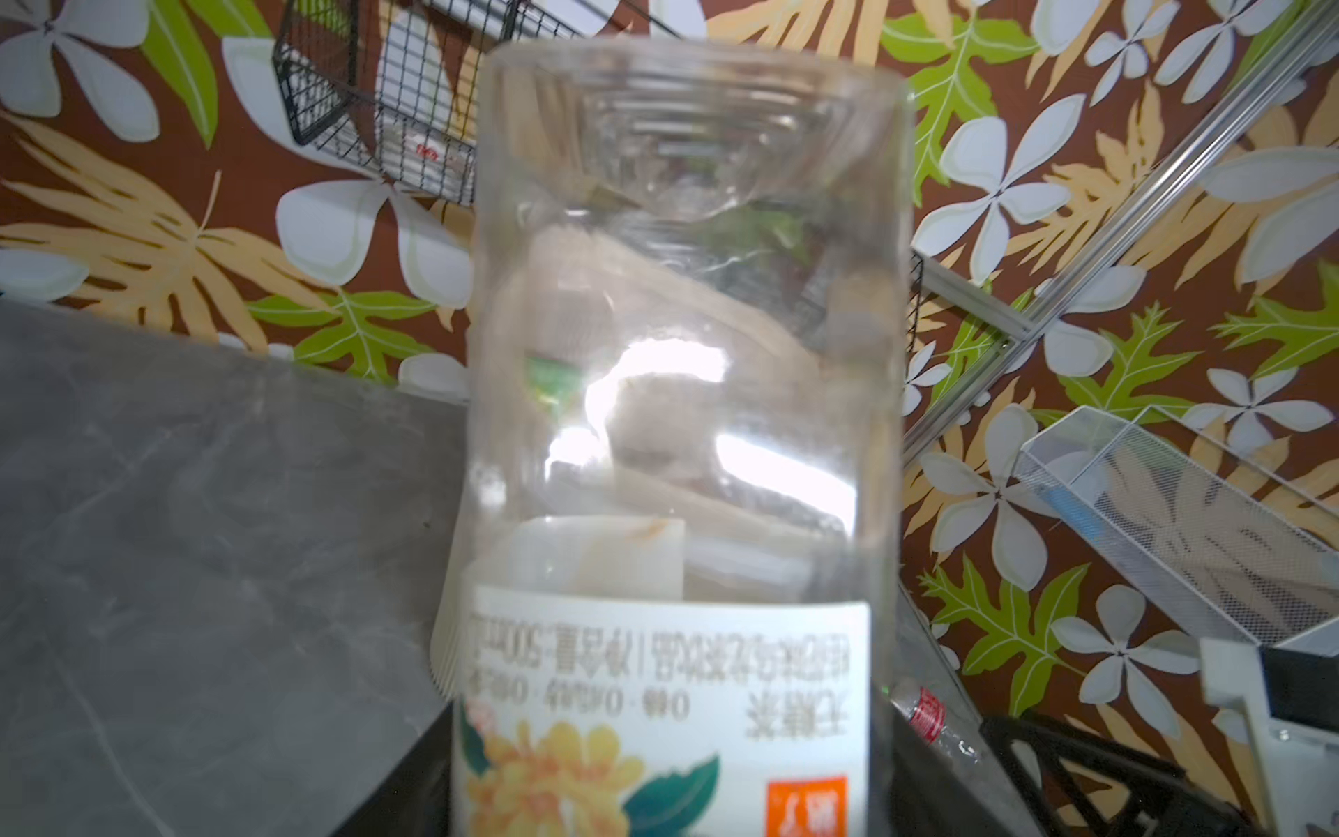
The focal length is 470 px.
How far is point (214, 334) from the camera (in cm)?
51.5
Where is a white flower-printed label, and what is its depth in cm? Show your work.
Position in the image: (648, 716)
Opposite edges: (464, 711), (867, 716)
Apparent size = √((867 - 464)² + (716 - 711)²) = 403 px
Real size ≈ 5.2 cm
Distance from the camera = focal length × real size / apparent size = 470 × 5.2 / 403 = 6.1 cm
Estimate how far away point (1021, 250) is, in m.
0.665
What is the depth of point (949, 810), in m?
0.059
